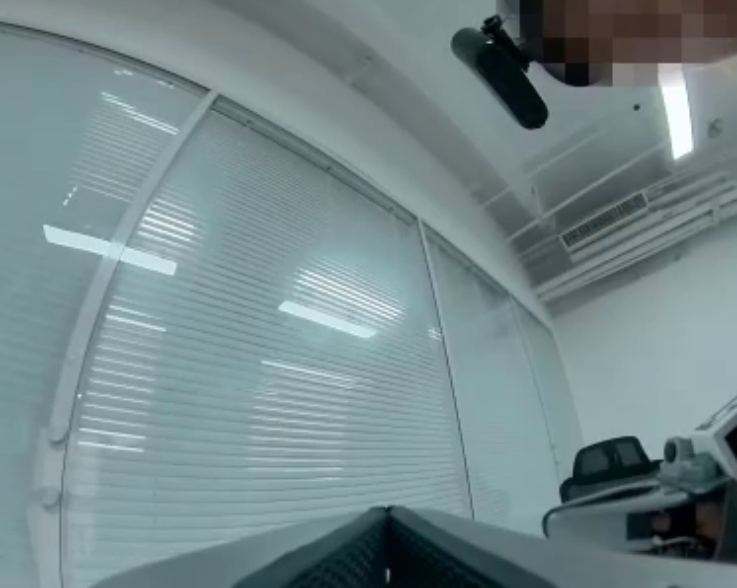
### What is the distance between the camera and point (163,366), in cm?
50.0 centimetres

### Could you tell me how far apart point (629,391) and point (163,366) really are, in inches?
123.5 inches

